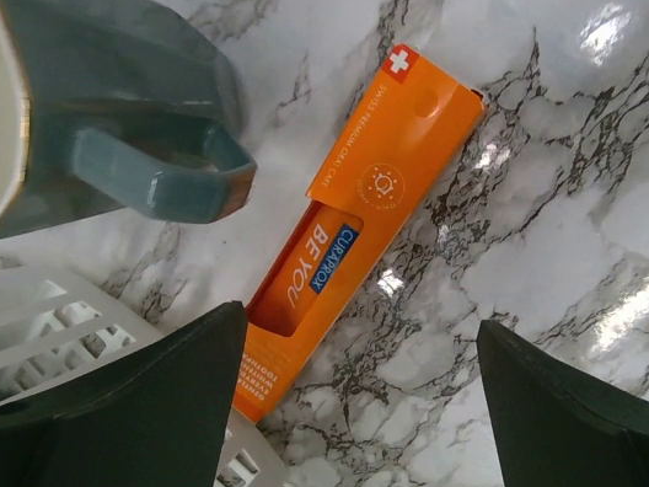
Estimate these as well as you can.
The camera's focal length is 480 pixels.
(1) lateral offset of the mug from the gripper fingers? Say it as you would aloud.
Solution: Left sixty-four millimetres
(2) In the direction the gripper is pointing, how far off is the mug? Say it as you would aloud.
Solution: Thirty-three millimetres
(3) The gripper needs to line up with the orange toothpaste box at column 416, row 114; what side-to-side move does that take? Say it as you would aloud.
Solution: Right nineteen millimetres
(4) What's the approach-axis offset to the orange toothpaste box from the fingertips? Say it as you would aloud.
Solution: Fifty-seven millimetres
